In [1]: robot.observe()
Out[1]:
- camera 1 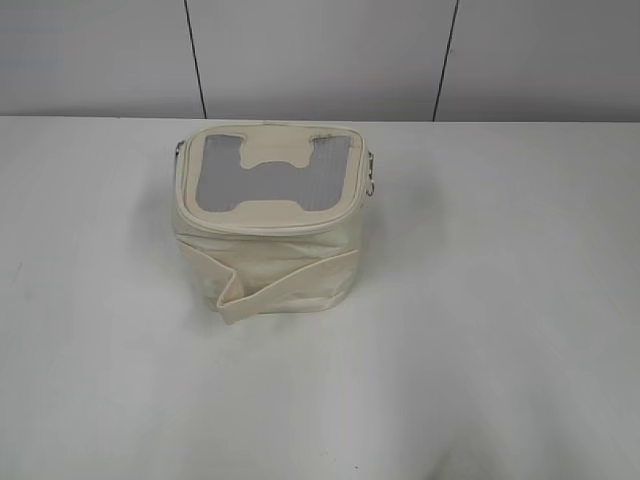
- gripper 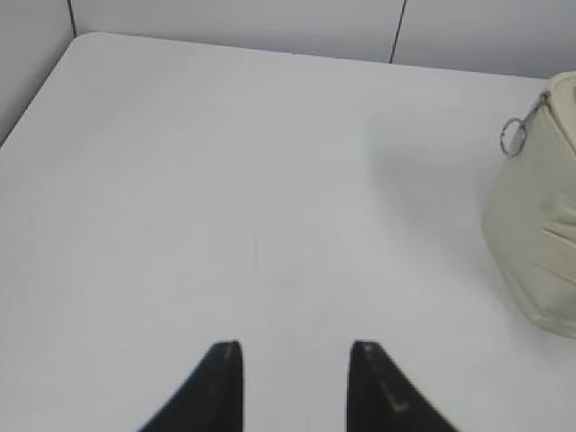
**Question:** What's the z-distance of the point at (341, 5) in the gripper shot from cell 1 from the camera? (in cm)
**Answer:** 65.5cm

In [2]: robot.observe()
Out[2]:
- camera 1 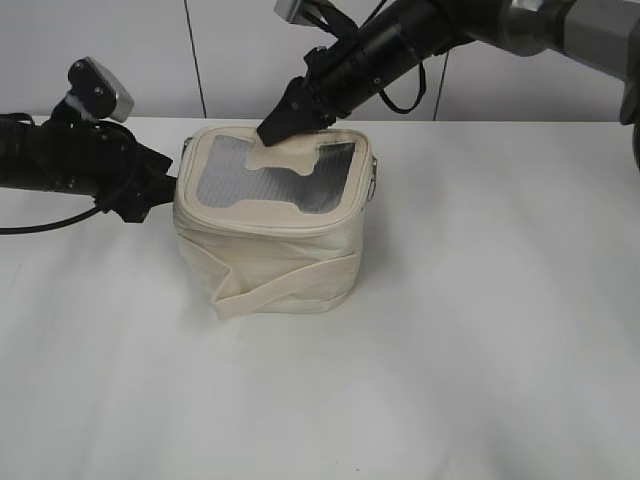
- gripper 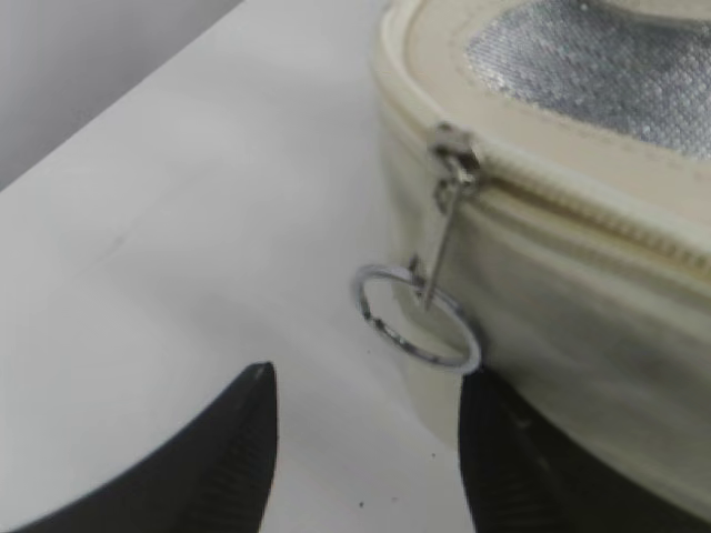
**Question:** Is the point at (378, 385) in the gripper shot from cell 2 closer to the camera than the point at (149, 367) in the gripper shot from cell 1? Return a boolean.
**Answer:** True

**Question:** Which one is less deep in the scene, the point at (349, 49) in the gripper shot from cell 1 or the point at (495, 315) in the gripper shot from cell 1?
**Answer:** The point at (495, 315) in the gripper shot from cell 1

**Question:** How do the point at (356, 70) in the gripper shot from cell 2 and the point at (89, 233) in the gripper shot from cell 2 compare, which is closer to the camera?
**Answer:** The point at (89, 233) in the gripper shot from cell 2

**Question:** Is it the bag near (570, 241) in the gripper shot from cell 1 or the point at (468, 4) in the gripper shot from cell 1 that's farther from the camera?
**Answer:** The point at (468, 4) in the gripper shot from cell 1

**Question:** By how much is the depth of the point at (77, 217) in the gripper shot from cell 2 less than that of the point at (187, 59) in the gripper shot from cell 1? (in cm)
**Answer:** 39.5cm

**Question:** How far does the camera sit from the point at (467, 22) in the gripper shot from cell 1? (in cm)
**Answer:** 67.0cm

